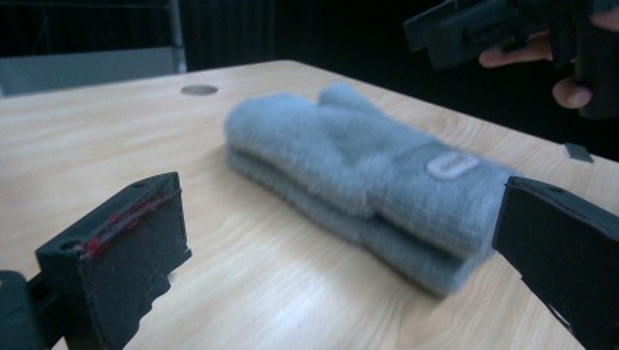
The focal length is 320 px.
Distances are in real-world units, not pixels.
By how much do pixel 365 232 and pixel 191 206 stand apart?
4.82 inches

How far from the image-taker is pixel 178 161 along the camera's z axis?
27.6 centimetres

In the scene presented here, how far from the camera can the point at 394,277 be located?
185 millimetres

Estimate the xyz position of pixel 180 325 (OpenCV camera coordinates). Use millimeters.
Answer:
(-61, 71, 149)

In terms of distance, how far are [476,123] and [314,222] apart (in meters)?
0.320

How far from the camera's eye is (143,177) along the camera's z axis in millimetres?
252

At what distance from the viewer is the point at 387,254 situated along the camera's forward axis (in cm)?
18.5

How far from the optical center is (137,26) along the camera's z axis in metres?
1.340

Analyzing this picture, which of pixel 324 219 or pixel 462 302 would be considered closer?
pixel 462 302

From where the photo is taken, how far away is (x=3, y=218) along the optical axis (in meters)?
0.200

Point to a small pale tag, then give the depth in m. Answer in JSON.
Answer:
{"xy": [450, 166], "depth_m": 0.181}

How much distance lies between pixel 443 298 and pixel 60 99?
0.452 m

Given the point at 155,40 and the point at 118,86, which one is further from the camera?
the point at 155,40

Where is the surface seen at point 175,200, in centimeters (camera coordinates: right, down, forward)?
(-3.6, 0.7, 8.4)

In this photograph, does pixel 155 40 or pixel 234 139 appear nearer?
pixel 234 139

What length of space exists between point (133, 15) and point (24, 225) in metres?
1.434

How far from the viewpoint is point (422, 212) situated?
0.166 metres

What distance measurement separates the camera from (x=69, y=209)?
0.696 feet
